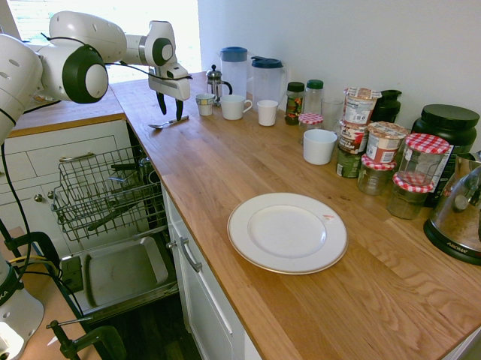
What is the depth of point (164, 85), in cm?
107.2
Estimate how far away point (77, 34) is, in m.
0.595
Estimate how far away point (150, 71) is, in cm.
108.8
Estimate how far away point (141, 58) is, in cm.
90.5
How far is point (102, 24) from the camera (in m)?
0.648
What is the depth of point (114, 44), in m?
0.686
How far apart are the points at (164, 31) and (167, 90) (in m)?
0.208
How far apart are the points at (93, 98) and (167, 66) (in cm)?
46.9
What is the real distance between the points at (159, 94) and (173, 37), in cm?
23.1
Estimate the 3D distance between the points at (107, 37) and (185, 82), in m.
0.381
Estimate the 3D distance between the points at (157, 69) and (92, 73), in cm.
48.1
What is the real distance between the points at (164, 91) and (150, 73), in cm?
8.9
